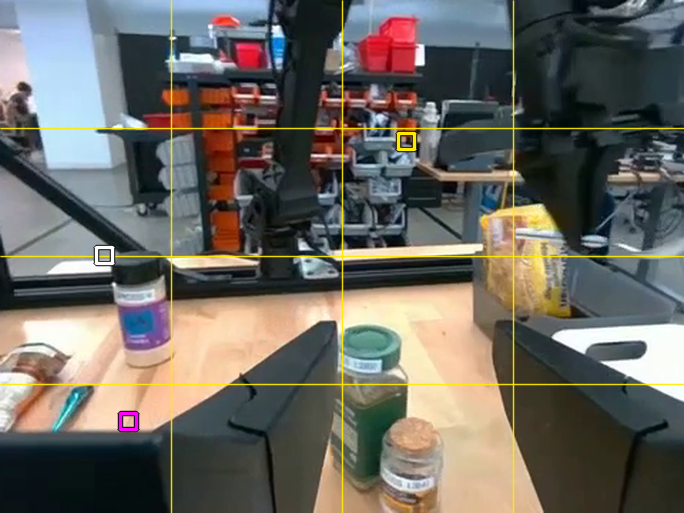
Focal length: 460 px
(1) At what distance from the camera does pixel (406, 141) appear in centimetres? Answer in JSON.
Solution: {"value_cm": 227.4}
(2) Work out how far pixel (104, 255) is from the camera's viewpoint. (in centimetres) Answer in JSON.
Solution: {"value_cm": 313.2}
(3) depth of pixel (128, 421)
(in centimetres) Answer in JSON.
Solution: {"value_cm": 40.1}
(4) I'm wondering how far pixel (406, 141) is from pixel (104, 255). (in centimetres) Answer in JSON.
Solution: {"value_cm": 214.5}
